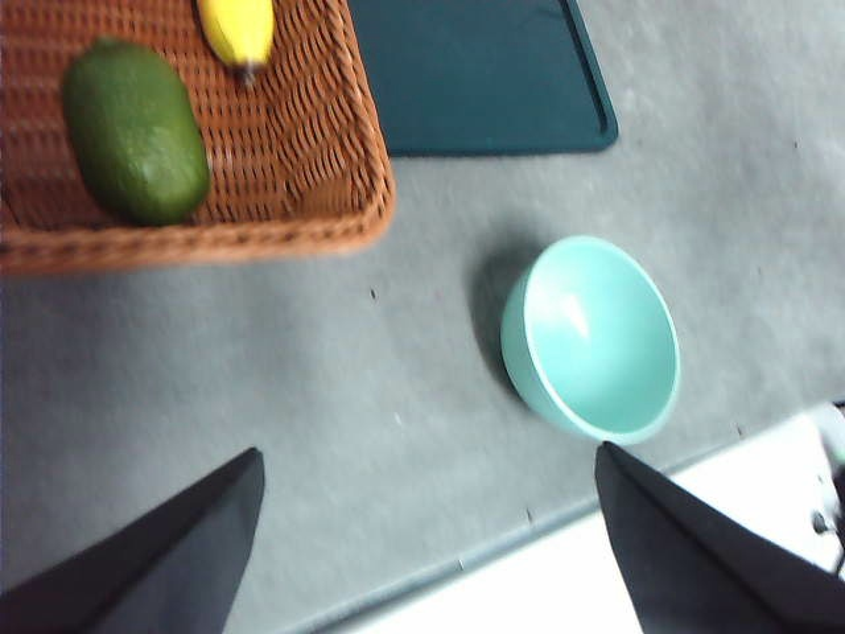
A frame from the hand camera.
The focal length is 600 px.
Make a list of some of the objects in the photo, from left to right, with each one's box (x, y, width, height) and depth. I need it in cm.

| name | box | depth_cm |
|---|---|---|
| brown wicker basket | [0, 0, 395, 273] | 32.1 |
| green avocado | [62, 38, 148, 188] | 24.1 |
| yellow banana | [197, 0, 78, 83] | 29.9 |
| dark teal tray | [350, 0, 268, 156] | 41.3 |
| mint green cup | [502, 236, 178, 209] | 40.8 |

